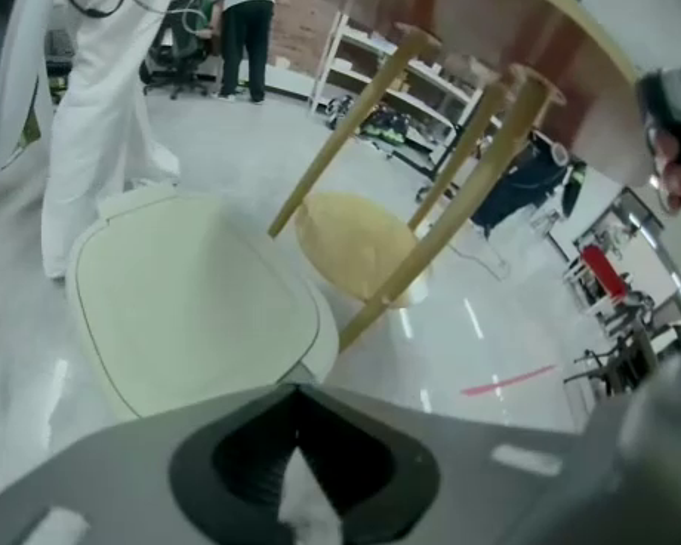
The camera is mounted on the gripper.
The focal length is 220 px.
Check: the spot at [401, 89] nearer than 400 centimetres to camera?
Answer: yes
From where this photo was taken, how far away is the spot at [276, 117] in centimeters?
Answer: 176 centimetres
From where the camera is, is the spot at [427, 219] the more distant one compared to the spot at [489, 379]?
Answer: yes
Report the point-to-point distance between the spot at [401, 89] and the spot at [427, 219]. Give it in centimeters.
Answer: 223 centimetres
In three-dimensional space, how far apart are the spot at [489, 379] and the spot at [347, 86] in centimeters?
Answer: 360 centimetres
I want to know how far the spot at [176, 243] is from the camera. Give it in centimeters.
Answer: 18 centimetres
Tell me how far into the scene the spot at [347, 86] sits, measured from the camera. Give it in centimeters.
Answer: 267 centimetres
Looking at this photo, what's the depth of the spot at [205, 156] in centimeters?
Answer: 96 centimetres
